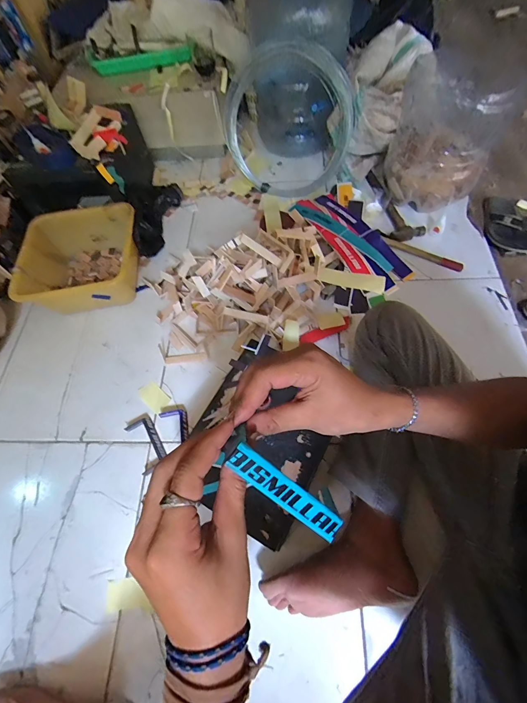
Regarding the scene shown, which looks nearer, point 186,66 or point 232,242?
point 232,242

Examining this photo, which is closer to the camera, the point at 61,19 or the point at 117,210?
the point at 117,210

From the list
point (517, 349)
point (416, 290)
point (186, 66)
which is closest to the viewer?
point (517, 349)

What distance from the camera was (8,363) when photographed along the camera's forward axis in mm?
764

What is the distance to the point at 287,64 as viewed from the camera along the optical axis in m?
0.79

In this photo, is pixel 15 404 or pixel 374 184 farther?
pixel 374 184

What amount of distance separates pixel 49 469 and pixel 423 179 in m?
1.08

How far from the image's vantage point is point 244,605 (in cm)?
20.7

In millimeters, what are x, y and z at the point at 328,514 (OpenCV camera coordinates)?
(49, 123, 240)

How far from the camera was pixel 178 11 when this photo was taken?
31.51 inches

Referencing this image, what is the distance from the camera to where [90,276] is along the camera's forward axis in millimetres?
859

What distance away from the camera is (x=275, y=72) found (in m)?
0.82

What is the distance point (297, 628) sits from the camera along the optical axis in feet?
1.66

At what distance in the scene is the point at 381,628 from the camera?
49.6 cm

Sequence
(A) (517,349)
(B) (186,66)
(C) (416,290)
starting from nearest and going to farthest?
(A) (517,349) < (C) (416,290) < (B) (186,66)

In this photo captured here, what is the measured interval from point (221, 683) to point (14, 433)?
73.0cm

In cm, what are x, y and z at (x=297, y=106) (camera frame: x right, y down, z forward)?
(9.9, -69.9, 91.5)

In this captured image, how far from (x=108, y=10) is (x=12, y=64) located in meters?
0.31

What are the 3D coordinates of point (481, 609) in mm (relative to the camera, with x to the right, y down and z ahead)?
(266, 314, 386)

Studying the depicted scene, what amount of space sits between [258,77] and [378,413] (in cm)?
98.2

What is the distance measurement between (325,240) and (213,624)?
804mm

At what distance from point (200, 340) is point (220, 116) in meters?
0.64

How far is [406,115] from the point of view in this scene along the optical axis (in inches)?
28.08
